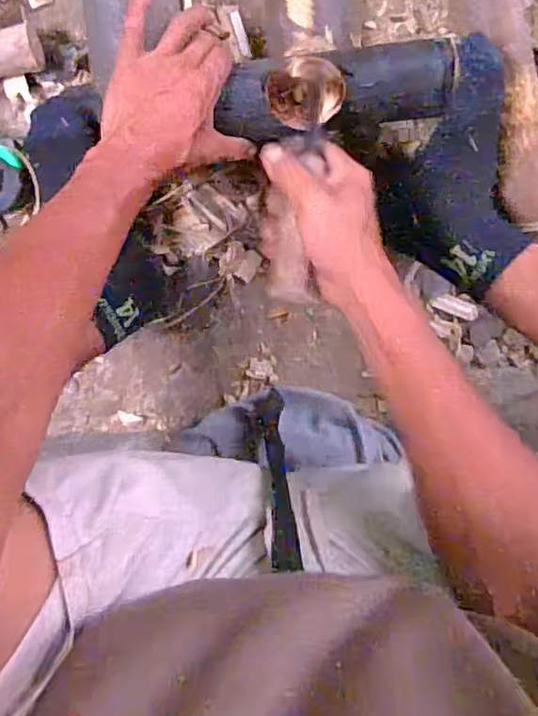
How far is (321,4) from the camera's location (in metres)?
0.486

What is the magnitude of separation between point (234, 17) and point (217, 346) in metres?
0.340

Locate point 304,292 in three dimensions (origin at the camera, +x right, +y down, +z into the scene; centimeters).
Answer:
(2.7, -5.3, 46.1)

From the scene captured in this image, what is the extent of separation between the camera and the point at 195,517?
1.477 feet

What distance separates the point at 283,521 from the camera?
0.472 metres

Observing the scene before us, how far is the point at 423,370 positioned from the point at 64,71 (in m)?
0.425

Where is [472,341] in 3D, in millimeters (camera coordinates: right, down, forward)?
(225, -25, 688)

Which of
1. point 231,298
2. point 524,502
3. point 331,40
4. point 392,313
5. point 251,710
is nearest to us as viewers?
point 251,710

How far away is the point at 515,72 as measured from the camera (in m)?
0.511

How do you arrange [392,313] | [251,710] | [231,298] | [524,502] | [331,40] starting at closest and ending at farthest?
[251,710]
[524,502]
[392,313]
[331,40]
[231,298]

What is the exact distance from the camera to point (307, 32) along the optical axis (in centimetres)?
49.1

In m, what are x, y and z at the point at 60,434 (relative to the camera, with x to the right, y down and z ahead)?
(-0.219, 0.074, 0.652)

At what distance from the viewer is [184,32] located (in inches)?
17.37

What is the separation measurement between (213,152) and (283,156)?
0.068m

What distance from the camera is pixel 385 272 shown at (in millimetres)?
431

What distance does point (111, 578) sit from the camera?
0.396m

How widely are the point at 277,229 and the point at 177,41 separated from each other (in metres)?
0.175

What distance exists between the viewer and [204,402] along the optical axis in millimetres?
673

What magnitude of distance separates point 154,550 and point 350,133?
14.33 inches

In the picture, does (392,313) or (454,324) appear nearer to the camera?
(392,313)

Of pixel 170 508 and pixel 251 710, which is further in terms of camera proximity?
pixel 170 508

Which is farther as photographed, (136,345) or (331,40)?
(136,345)

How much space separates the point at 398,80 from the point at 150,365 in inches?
15.15
